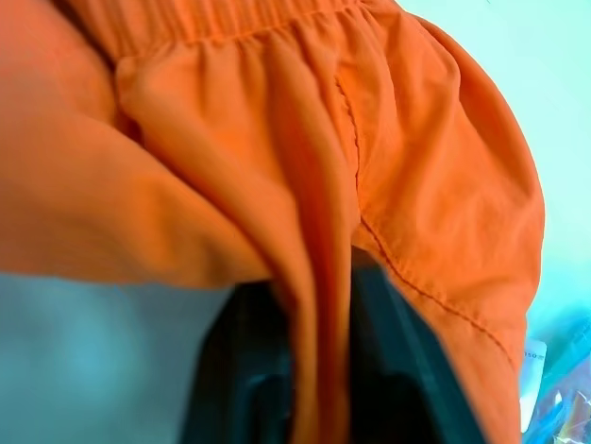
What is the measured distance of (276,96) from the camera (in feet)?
0.286

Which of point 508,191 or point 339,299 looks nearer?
point 339,299

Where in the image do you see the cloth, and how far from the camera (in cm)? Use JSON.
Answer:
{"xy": [278, 137], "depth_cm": 8.2}

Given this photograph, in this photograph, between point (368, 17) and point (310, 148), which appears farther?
point (368, 17)

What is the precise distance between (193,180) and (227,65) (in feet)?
0.120

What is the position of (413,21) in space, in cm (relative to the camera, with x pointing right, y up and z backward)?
(4.0, 6.8, -12.6)

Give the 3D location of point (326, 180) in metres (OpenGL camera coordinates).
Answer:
(0.006, 0.008, -0.072)

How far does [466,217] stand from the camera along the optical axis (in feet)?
0.380

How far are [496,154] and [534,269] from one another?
0.141 ft

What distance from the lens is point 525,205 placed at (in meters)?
0.128

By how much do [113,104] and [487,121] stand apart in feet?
0.410

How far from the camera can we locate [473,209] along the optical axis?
0.389 feet

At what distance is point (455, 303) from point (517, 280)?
31 mm

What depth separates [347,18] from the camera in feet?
0.357

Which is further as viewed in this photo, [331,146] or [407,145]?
[407,145]

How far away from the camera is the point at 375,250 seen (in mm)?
101

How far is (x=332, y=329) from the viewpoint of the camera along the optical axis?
0.063 m

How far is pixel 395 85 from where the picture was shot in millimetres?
117
